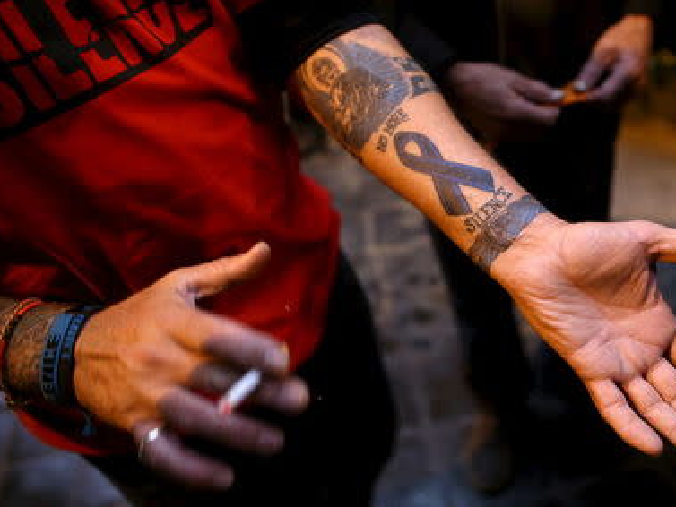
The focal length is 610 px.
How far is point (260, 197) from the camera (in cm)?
48.2
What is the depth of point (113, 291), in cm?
47.2
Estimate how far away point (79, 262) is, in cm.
44.6
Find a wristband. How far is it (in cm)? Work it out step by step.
Pixel: (61, 355)
Endpoints: (51, 402), (72, 310)
Span in pixels = √((72 - 51)² + (402 - 310)²) = 94 px
True span ≈ 6.2 cm
Distance from the camera = focal length × true span / span in pixels = 610 × 6.2 / 94 = 40.2 cm
